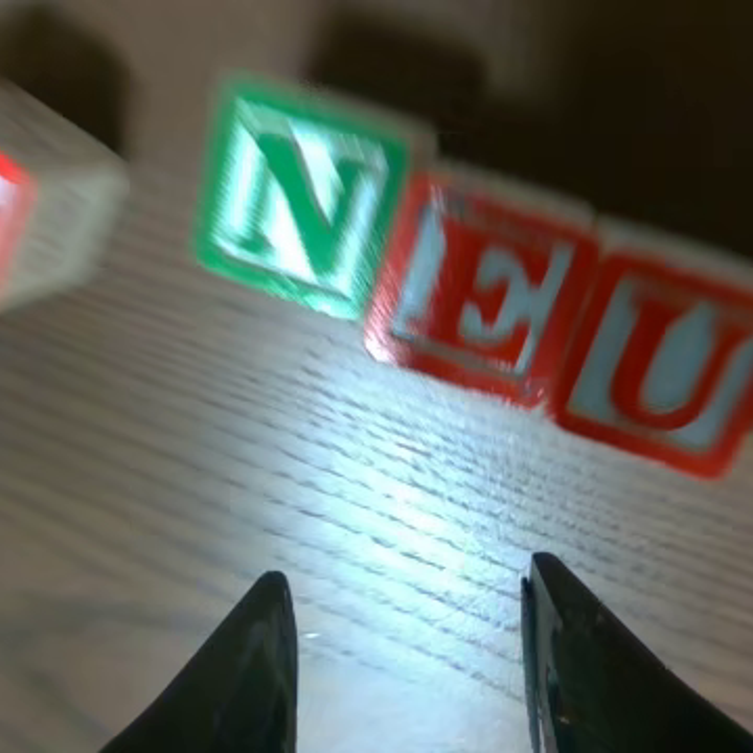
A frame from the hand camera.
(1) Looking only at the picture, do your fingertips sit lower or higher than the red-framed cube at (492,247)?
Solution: Lower.
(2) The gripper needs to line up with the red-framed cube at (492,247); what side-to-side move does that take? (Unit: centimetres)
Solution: 1.5 cm right.
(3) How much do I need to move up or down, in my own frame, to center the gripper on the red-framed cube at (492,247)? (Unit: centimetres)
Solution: 4.6 cm up.
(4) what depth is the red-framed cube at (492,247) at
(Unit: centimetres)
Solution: Roughly 10.0 cm.
